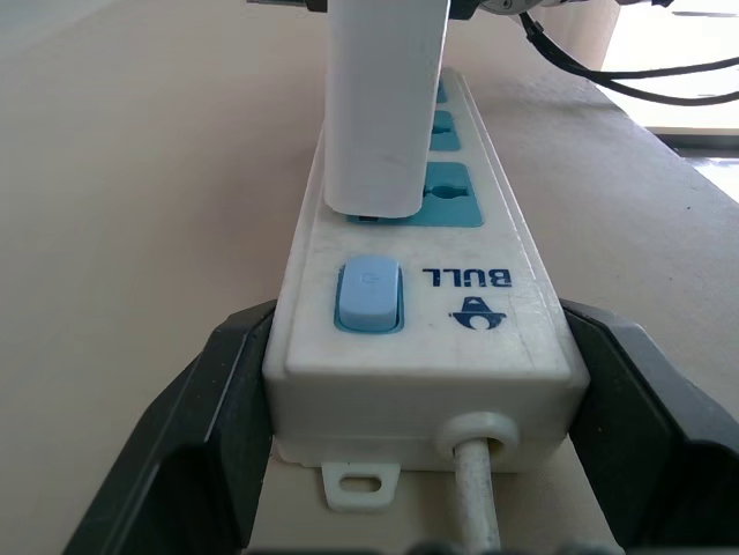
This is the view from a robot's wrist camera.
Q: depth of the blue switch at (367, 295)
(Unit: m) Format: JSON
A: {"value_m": 0.086}
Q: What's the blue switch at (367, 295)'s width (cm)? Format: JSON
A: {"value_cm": 1.2}
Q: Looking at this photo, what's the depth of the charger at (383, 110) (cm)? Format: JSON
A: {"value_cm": 8.9}
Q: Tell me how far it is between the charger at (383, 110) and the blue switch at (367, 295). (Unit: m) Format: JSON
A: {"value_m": 0.037}
